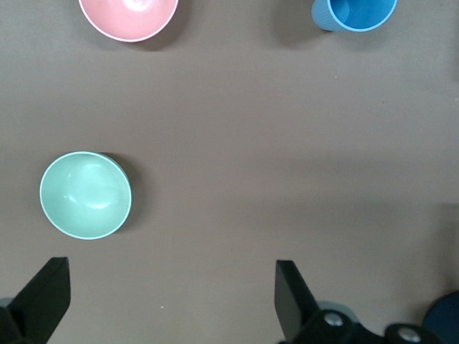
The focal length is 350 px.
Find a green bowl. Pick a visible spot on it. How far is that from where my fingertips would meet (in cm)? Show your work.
Where the fingertips would meet: pixel (175, 267), depth: about 16.4 cm
Green bowl: pixel (84, 188), depth: about 56.5 cm
Forward = object depth - fingertip depth = 56.5 - 16.4 = 40.1 cm
Right of the fingertips: about -17.4 cm
Down from the fingertips: about 1.9 cm
Straight-line distance = sqrt(forward^2 + right^2 + down^2) = sqrt(40.1^2 + (-17.4)^2 + 1.9^2) = 43.8 cm
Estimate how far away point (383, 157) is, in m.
0.551
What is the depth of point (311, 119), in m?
0.542
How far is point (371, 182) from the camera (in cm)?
55.8
